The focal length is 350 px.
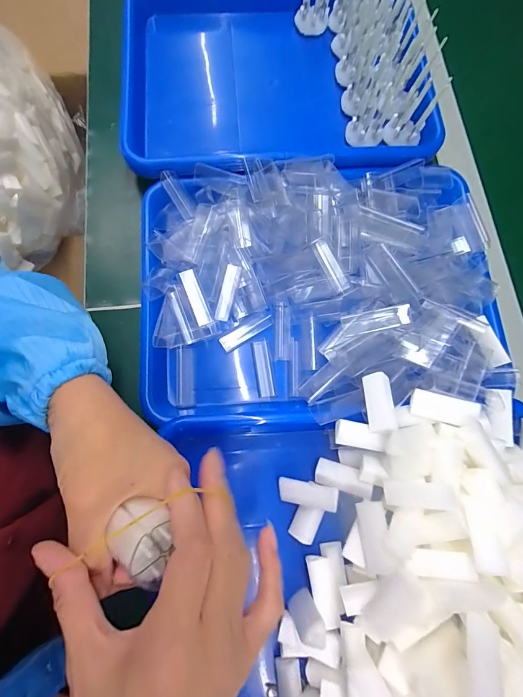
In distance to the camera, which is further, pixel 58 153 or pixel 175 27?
pixel 58 153

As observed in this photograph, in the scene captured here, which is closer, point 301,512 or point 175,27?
point 301,512

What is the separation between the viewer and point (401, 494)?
27.1 cm

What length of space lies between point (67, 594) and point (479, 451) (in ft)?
0.924

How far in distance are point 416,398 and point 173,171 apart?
12.05 inches

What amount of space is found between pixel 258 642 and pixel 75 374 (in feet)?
0.617

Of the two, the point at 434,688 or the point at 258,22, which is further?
the point at 258,22

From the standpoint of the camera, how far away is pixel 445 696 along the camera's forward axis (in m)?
0.240

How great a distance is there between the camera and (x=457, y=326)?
1.031ft

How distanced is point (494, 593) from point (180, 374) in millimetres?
277

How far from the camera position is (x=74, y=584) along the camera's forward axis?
181 mm

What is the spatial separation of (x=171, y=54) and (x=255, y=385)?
1.345 ft

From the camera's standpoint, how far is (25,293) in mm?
237

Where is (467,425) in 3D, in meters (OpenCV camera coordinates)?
(0.152, 0.056, 0.284)

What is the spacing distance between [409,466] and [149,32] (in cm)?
54.5

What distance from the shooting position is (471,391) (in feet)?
0.994

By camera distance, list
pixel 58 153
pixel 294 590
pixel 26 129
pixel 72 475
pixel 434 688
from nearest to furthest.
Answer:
pixel 72 475, pixel 434 688, pixel 294 590, pixel 26 129, pixel 58 153

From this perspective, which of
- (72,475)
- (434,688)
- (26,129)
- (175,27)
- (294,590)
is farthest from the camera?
(26,129)

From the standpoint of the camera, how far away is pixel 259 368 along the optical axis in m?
0.338

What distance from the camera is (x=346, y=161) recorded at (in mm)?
350

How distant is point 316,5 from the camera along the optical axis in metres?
0.375

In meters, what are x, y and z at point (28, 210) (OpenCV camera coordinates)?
(-0.321, -0.191, 0.438)

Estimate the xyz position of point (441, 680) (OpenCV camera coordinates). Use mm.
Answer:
(110, 206, 246)
